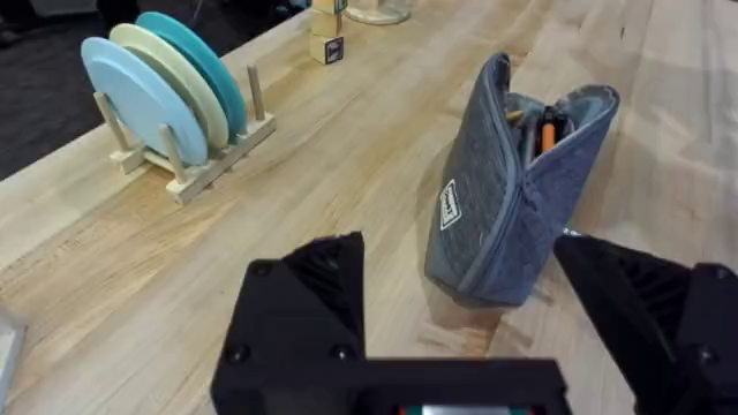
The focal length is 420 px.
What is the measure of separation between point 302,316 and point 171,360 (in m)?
0.192

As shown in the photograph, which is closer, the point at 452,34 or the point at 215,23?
the point at 452,34

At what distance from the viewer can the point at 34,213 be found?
13.14 inches

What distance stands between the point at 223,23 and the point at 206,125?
2325 mm

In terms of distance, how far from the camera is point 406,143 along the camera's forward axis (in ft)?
1.386

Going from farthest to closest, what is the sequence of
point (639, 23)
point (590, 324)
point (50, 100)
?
point (50, 100) → point (639, 23) → point (590, 324)

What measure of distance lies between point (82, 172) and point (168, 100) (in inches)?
5.66

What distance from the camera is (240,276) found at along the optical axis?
30.7 cm

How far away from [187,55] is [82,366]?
0.221 meters

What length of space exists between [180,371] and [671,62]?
2.282 ft

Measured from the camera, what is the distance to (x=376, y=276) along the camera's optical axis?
0.314 metres

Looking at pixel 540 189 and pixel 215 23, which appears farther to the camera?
pixel 215 23

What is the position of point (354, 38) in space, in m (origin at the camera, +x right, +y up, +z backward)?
(-0.015, 0.233, -0.566)

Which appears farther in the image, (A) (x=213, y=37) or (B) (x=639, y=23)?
(A) (x=213, y=37)

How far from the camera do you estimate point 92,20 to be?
227.2 cm

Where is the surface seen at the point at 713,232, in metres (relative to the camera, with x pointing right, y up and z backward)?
(0.304, -0.018, -0.367)

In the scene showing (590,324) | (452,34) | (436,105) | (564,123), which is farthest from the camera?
(452,34)

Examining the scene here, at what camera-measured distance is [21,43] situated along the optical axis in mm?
2067

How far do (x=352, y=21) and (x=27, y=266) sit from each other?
1.599 ft

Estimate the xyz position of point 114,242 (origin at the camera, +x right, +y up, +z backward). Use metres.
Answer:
(-0.191, -0.024, -0.319)

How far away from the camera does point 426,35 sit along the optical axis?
0.585 metres

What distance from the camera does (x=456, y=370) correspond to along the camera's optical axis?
92 mm

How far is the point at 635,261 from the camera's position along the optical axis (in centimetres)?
14.2
